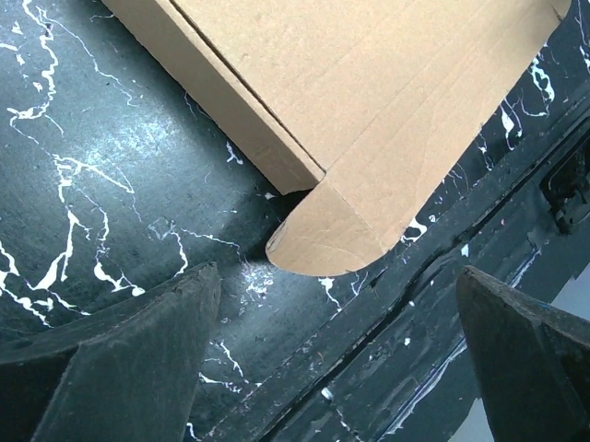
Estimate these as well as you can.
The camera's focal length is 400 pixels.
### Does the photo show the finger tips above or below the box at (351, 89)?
below

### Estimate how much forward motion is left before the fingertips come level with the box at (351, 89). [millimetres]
121

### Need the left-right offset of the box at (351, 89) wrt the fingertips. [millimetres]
7 to the right

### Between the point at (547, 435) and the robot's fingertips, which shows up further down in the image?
the point at (547, 435)

